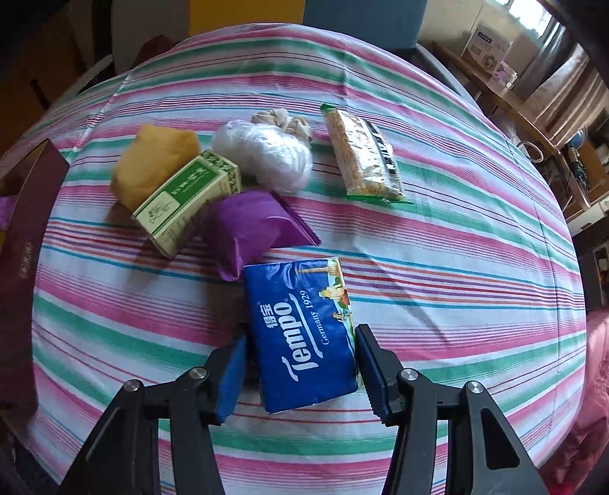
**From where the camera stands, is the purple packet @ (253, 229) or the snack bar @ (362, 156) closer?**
the purple packet

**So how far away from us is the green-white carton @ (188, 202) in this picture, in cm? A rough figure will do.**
approx. 12 centimeters

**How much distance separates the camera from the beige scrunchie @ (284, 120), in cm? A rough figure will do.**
approx. 16 centimeters

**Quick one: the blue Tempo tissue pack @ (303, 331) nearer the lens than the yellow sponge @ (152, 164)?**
yep

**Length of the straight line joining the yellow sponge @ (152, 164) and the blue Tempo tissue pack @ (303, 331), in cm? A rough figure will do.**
approx. 15 centimeters

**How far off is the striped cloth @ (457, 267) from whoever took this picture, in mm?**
approx. 166 millimeters

